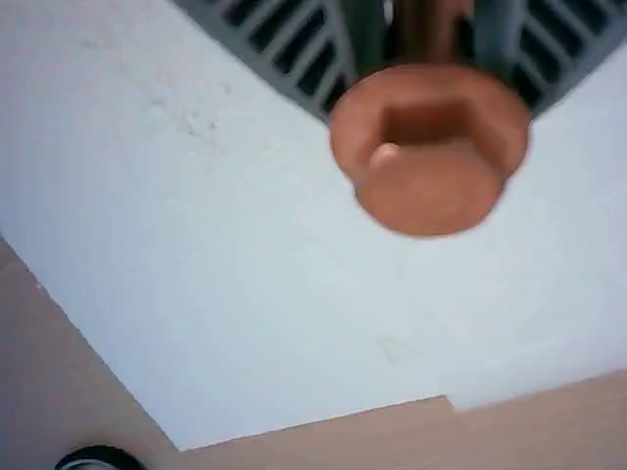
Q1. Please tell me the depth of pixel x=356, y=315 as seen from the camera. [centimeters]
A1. The camera is 26.6 cm from pixel x=356, y=315.

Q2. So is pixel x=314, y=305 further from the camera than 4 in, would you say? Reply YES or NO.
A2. YES

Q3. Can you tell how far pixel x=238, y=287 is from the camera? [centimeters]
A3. It's roughly 26.0 cm from the lens.

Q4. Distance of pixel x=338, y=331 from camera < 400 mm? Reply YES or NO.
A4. YES

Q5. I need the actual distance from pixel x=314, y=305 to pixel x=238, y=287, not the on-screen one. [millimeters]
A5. I get 47 mm.

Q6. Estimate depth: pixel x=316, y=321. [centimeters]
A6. Depth: 26.5 cm.

